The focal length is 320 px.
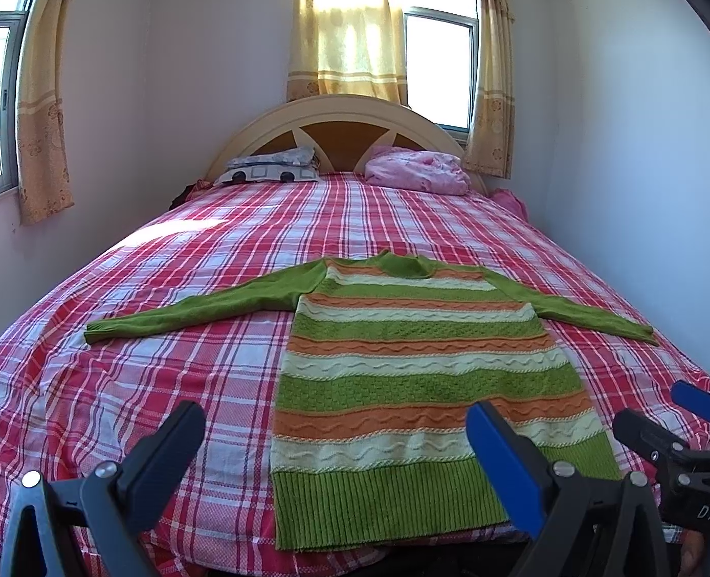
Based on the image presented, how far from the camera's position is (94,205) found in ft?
4.120

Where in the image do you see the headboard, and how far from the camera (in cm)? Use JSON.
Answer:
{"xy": [343, 122], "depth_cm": 176.7}

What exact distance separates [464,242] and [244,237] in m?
0.595

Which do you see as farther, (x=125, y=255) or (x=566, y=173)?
(x=566, y=173)

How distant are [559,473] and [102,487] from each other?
0.398ft

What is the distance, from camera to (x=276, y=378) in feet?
1.144

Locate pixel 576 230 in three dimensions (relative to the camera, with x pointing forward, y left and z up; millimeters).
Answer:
(1746, -1542, 426)

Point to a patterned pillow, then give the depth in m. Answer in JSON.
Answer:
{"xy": [271, 170], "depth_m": 1.602}

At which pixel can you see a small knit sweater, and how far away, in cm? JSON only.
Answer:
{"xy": [409, 362], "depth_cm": 37.3}

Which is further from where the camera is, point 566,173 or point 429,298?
point 566,173

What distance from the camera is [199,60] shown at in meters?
1.533

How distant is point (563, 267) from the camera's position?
758 millimetres

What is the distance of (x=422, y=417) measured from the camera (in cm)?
30.0

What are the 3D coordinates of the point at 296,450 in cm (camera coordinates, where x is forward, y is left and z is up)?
(26.5, 5.4, -15.3)

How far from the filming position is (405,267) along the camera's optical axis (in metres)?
0.616

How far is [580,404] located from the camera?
0.307 metres

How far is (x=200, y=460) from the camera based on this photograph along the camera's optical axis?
0.786 ft

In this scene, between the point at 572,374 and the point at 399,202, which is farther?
the point at 399,202

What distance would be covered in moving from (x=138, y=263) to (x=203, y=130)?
162.7 cm

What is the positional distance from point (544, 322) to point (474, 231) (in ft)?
1.746
